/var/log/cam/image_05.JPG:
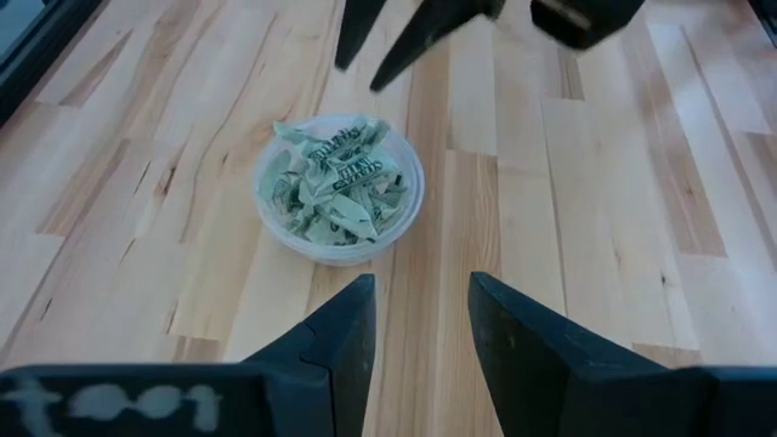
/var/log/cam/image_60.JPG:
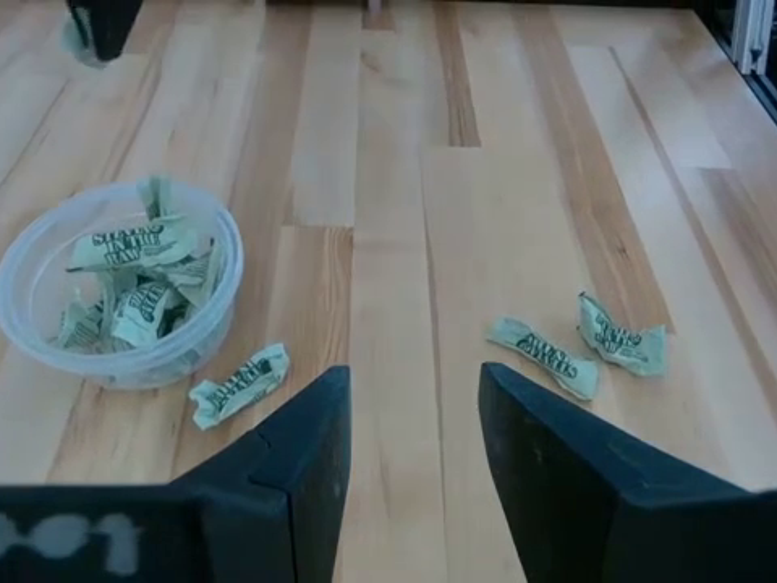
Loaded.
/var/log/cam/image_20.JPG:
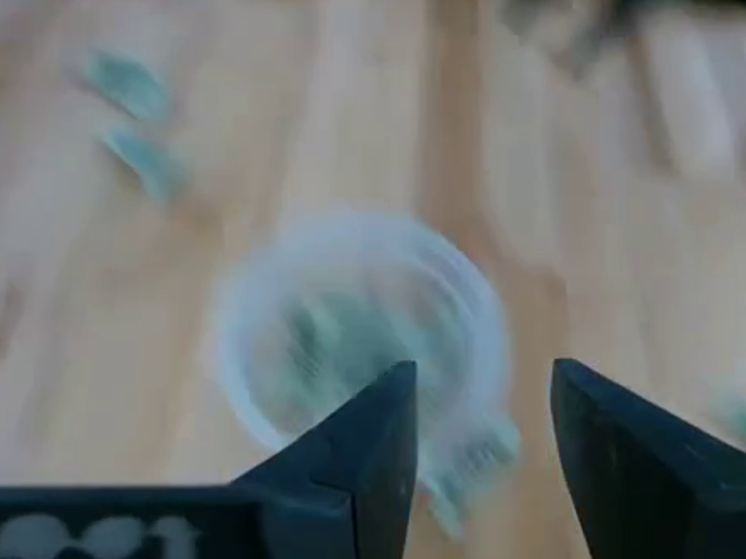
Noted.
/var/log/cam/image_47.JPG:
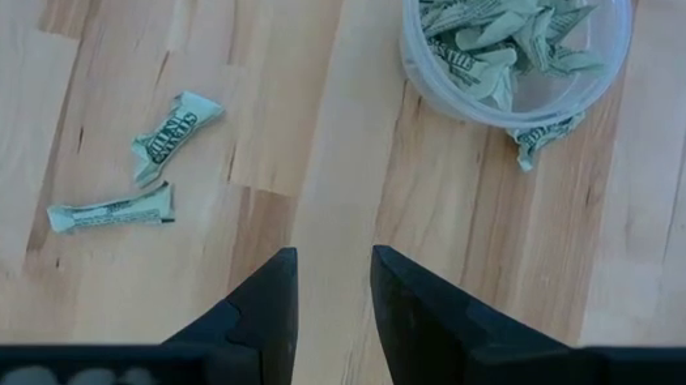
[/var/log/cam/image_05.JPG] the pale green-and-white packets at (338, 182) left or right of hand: left
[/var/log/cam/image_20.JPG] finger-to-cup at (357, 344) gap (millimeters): 134
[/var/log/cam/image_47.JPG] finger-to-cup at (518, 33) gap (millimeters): 151
